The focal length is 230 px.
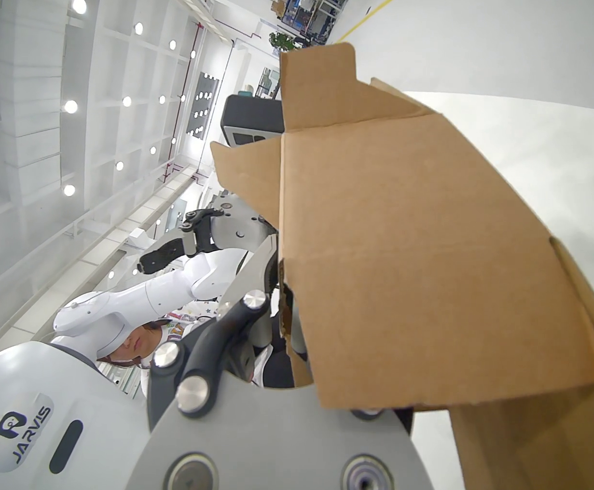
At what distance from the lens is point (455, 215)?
7.8 centimetres

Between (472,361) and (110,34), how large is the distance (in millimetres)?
6509

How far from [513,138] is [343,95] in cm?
27.5

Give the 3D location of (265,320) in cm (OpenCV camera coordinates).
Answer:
(-1.2, 2.7, 8.4)

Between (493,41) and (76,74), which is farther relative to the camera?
(76,74)

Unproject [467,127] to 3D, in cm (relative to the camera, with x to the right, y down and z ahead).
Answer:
(24.1, -16.5, 30.5)

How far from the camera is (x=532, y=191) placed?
21.4 cm

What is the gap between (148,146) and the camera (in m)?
6.171

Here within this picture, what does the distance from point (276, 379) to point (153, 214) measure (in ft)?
22.119

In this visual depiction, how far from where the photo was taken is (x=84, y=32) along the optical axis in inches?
129.14

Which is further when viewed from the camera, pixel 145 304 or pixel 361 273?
pixel 145 304

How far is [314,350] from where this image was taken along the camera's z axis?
6.0 cm

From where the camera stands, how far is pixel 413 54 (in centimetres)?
162.6

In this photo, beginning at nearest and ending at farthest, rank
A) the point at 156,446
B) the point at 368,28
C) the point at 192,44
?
the point at 156,446
the point at 368,28
the point at 192,44

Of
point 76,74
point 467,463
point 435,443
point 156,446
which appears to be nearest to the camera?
point 156,446

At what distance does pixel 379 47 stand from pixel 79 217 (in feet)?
20.916

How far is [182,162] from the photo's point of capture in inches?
276.90

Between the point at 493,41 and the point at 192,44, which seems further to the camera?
the point at 192,44

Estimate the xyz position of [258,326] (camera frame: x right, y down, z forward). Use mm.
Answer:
(-14, 28, 82)

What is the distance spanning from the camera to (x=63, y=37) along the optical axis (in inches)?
120.04

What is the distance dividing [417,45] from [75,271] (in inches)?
259.30

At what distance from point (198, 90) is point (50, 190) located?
469.1 centimetres

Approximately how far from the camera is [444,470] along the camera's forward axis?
0.726 feet
